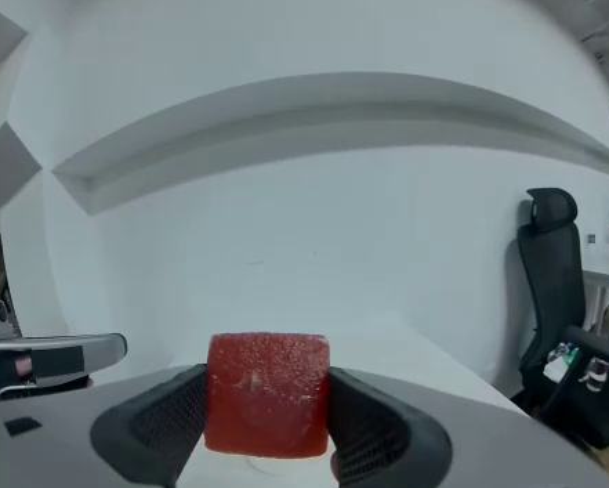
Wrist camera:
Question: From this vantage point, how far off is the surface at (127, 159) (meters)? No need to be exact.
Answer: 0.53 m

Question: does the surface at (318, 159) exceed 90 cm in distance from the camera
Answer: No

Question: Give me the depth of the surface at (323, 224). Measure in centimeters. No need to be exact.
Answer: 60 cm

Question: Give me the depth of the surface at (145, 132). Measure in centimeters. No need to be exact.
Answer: 45 cm

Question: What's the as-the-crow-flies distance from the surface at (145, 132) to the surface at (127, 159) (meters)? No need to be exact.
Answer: 0.17 m

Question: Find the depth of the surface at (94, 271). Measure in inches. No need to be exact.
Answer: 20 in

